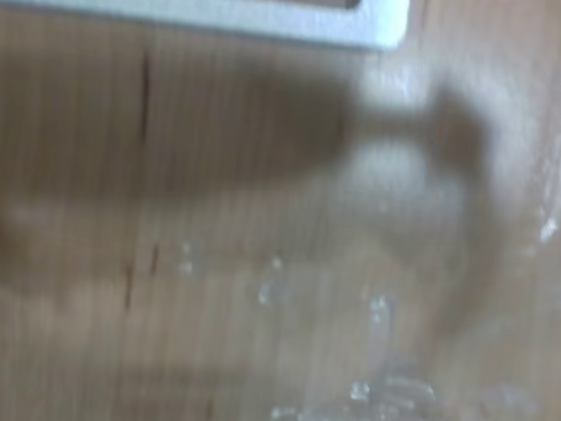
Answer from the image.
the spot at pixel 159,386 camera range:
20 centimeters.
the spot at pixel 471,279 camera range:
20 centimeters.
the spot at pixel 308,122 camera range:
20 centimeters.
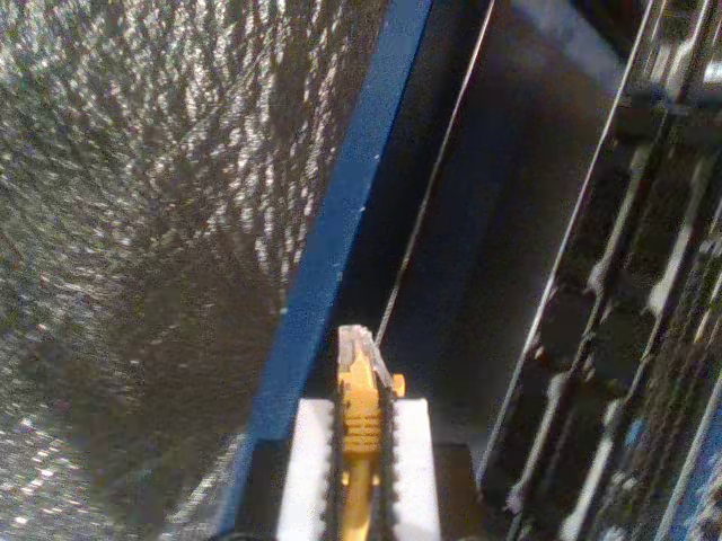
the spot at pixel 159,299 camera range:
29 centimeters.
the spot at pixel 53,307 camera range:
26 centimeters.
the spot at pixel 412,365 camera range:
40 centimeters.
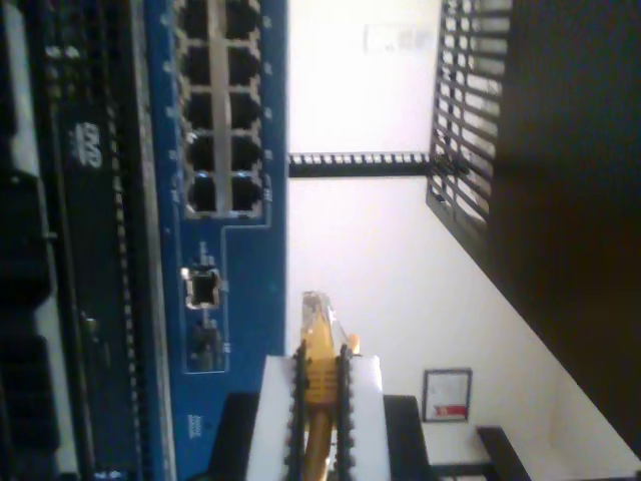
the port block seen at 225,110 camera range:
19 centimeters.
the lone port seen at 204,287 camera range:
21 centimeters.
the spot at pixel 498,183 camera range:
42 centimeters.
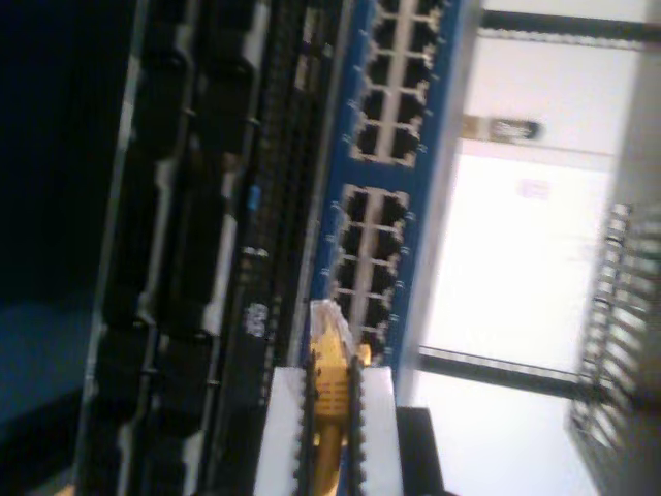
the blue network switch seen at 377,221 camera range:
25 centimeters.
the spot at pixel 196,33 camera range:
25 centimeters.
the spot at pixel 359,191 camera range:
25 centimeters.
